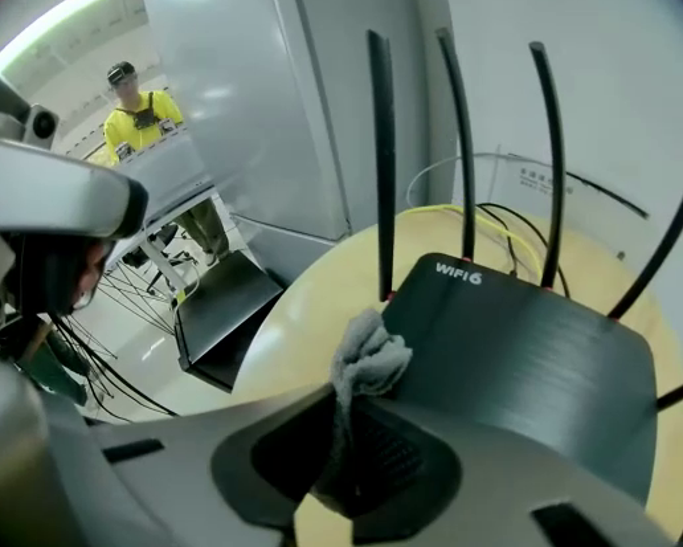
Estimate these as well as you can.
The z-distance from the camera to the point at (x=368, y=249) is 10.9in.
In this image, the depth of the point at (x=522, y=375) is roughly 3.5in.
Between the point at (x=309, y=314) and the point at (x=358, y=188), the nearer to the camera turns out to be the point at (x=309, y=314).
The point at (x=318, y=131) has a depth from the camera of 9.9in.
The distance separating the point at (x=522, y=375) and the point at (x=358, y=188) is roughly 14.6in.
